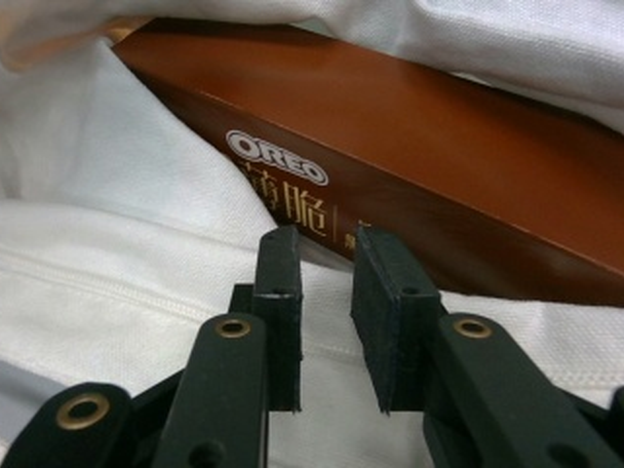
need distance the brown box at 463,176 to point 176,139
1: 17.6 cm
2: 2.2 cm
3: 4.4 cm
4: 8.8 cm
4
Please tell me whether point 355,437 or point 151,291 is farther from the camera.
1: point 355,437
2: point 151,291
2
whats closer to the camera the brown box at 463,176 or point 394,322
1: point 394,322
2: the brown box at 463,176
1
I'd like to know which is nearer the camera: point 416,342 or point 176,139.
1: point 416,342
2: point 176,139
1
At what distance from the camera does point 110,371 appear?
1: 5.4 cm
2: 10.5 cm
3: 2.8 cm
2
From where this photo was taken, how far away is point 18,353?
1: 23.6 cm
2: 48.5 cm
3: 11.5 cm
3
